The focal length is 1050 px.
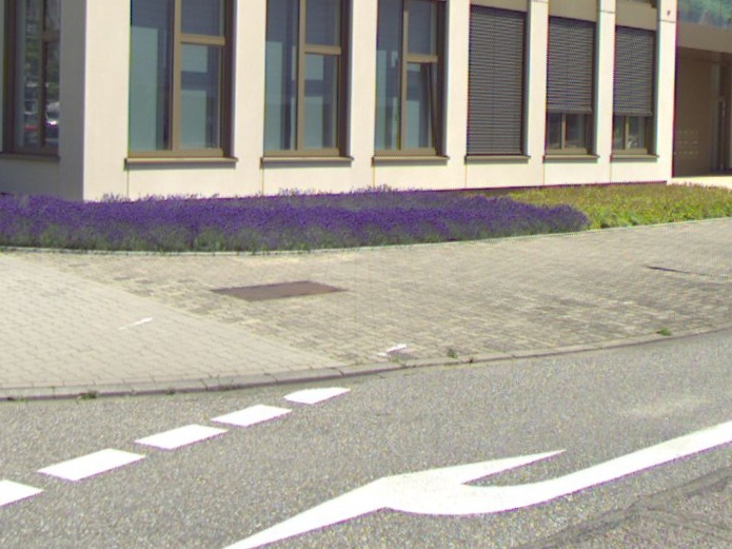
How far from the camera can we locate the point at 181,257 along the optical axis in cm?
1167

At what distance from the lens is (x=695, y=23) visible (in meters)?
30.7

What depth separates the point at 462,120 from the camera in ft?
68.8

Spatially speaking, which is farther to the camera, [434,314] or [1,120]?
[1,120]

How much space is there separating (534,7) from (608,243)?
8750 millimetres

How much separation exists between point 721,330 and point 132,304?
209 inches

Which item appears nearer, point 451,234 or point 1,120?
point 451,234

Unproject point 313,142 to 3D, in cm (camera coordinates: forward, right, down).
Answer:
(1892, -97, -230)

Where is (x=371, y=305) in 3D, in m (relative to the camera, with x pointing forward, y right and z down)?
(9.66, 0.03, 0.26)

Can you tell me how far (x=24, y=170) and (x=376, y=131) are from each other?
6.49 m

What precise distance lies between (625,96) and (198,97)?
487 inches

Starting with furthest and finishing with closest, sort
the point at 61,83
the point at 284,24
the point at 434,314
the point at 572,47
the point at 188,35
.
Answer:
the point at 572,47
the point at 284,24
the point at 188,35
the point at 61,83
the point at 434,314

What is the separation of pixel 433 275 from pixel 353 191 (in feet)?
21.8

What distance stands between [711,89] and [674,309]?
93.1 feet

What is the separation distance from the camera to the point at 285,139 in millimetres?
19834

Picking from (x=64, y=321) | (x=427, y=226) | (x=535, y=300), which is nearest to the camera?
(x=64, y=321)

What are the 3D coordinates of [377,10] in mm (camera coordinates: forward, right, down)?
(18941, 203, -4657)

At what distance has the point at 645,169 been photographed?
85.8ft

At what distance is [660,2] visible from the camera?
85.5 feet

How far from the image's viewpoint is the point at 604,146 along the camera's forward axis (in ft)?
81.2

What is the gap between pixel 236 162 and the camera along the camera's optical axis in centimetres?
1696

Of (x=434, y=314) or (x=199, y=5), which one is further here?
(x=199, y=5)

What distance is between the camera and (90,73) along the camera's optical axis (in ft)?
48.6
